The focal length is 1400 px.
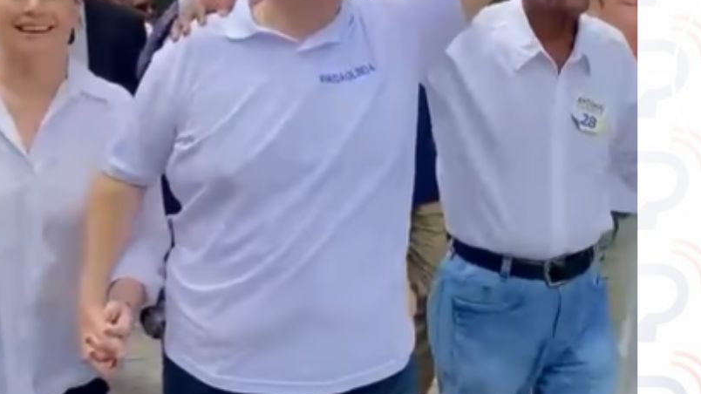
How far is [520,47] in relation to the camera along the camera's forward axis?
8.87 ft

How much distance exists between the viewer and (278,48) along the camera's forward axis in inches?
92.5

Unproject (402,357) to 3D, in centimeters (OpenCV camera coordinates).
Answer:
(9, 28, 245)

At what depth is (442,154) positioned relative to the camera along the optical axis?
275cm

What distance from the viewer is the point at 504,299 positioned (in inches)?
107

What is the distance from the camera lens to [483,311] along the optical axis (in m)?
2.73

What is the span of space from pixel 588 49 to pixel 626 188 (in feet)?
0.96

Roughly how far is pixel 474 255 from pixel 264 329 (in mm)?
563

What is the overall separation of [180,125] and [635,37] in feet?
3.17

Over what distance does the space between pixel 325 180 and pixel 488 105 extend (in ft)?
1.62

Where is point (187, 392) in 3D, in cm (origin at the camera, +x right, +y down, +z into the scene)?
(-28, 34, 242)

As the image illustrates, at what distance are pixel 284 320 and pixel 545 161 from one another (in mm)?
671

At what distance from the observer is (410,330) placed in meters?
2.48

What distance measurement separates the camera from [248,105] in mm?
2337

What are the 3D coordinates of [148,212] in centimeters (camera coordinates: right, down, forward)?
(-36, 3, 248)

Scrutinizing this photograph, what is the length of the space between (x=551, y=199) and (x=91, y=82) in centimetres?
91

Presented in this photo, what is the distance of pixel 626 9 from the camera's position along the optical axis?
9.18 ft

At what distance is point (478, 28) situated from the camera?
8.79ft
